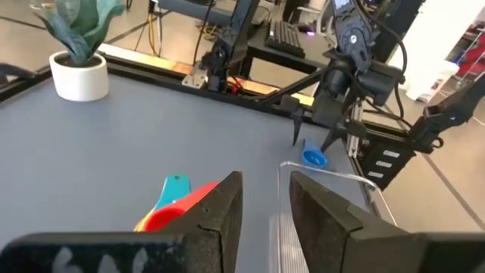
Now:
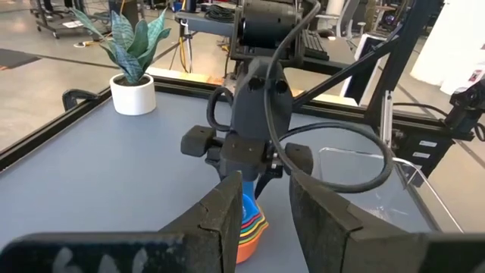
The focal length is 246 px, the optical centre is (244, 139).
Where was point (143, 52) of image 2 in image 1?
[91, 29]
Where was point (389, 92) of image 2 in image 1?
[360, 100]
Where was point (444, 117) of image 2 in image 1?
[408, 129]
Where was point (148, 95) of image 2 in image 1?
[98, 80]
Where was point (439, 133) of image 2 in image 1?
[402, 144]
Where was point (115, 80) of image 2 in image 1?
[57, 59]
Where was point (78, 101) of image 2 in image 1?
[8, 78]
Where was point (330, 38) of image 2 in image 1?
[308, 33]
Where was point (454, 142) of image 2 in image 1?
[415, 154]
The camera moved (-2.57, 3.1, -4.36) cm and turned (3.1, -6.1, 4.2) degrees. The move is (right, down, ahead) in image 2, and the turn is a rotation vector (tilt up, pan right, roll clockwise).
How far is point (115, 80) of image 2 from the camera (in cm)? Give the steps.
Same point in image 1: (57, 59)
Lens distortion: small
With the camera's turn undone = (57, 59) rotated by (-3.1, 6.1, -4.2) degrees = (93, 90)
Shift in x = 93 − 115 = -22 px
Pixels from centre = 93 − 244 = -151 px
Depth = (focal length × move right − pixels from centre × move ahead) ÷ shift = (246 × (-2.57) − (-151) × (-4.36)) ÷ (-22) = (-632.22 − 658.36) ÷ (-22) = -1290.58 ÷ (-22) = 58.7 cm
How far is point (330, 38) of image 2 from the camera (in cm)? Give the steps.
Same point in image 1: (308, 33)
Lens distortion: small
With the camera's turn undone = (308, 33) rotated by (-3.1, 6.1, -4.2) degrees = (327, 40)
Shift in x = 327 − 330 = -3 px, too small to triangulate
Depth ≈ 131.9 cm
